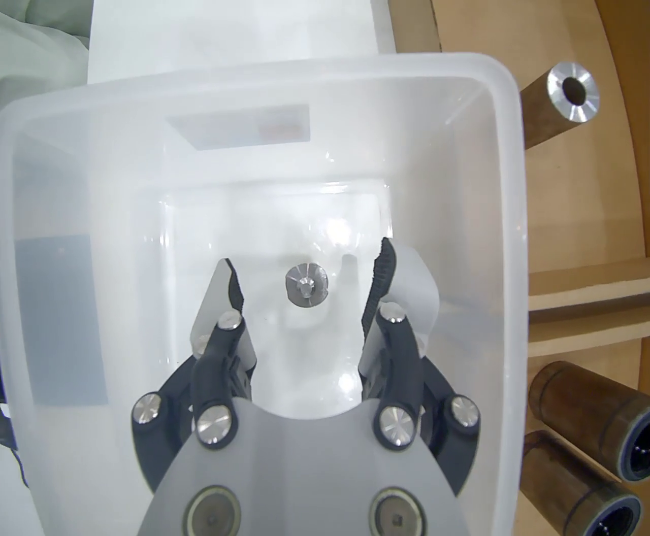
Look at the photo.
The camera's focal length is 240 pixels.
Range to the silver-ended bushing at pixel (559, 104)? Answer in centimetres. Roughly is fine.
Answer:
12
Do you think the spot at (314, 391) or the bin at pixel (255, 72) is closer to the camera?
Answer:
bin at pixel (255, 72)
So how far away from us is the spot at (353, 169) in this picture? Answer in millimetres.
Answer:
162
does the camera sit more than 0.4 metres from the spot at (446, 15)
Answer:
No.
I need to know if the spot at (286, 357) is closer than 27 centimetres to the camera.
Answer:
Yes.
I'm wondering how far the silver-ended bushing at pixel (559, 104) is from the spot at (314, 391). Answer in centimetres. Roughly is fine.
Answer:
24
